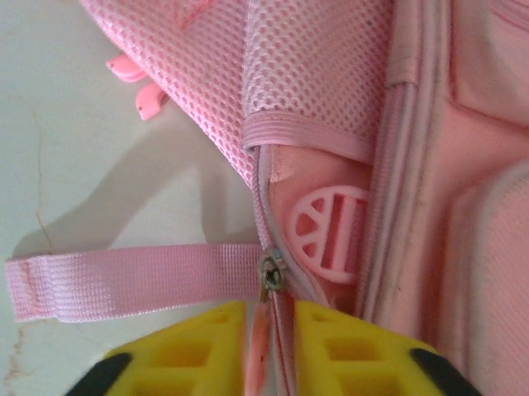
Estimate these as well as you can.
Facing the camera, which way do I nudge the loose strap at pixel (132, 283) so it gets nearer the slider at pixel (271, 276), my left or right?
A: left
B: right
A
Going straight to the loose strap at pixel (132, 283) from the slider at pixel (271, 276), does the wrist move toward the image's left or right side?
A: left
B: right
A
